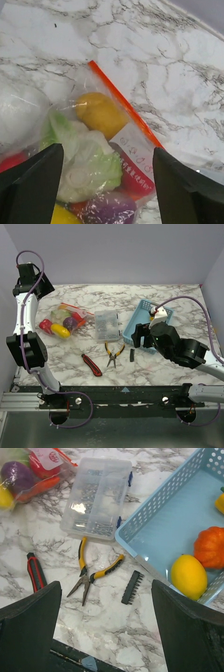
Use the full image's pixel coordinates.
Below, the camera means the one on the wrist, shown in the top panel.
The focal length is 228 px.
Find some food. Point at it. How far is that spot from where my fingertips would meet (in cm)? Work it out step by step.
Where the fingertips would meet: pixel (106, 152), depth ≈ 14.9 cm
Food: pixel (97, 114), depth ≈ 31.6 cm
Forward = object depth - fingertip depth = 31.6 - 14.9 = 16.7 cm
Right of the fingertips ≈ -1.9 cm
Down from the fingertips ≈ -3.2 cm
Total distance = √(forward² + right² + down²) = √(16.7² + (-1.9)² + (-3.2)²) = 17.1 cm
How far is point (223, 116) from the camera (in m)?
0.466
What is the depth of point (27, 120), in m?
0.348
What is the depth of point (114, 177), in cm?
30.4
